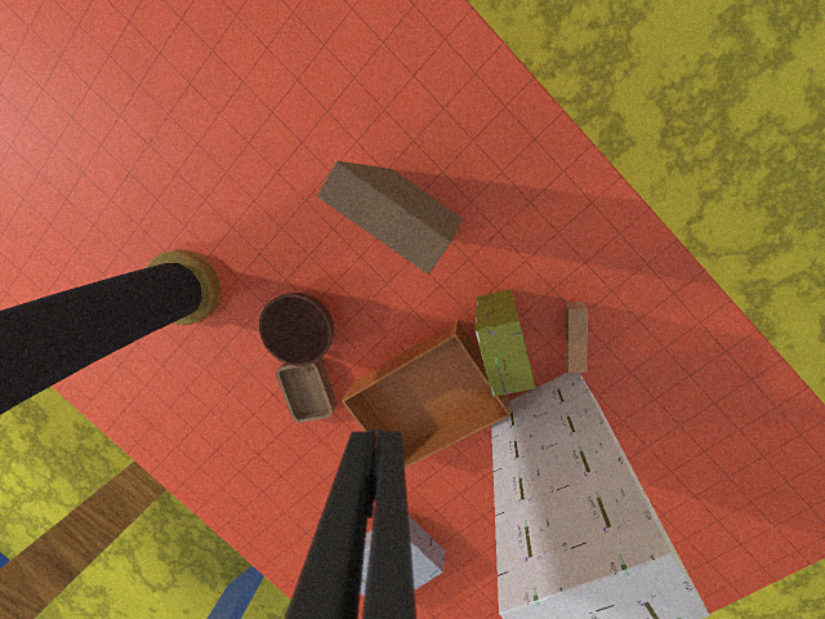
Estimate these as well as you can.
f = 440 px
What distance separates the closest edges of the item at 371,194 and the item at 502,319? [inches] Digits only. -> 2.8
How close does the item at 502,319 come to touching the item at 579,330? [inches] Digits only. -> 1.7
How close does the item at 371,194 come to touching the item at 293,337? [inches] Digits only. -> 5.2
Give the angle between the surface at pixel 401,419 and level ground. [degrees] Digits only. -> 0
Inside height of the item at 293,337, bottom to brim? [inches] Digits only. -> 1.5
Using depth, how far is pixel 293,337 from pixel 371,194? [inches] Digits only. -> 11.3
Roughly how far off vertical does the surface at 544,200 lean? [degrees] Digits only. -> 90
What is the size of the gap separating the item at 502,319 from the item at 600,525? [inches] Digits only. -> 2.2
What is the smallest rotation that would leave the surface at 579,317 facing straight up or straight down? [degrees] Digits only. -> 0
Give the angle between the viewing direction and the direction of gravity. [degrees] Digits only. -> 18
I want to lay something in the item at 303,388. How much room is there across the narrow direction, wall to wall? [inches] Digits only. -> 1.8
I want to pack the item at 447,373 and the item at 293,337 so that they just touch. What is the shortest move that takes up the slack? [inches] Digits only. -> 2.1
